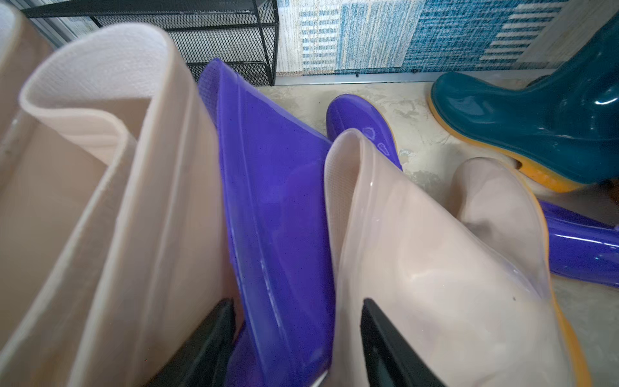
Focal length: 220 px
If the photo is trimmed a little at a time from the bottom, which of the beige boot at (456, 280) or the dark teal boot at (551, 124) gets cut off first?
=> the beige boot
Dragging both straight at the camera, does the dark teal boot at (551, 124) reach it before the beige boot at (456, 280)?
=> no
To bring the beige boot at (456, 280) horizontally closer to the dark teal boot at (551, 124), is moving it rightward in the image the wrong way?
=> no
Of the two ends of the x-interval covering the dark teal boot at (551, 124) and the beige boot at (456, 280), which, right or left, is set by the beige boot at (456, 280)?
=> left
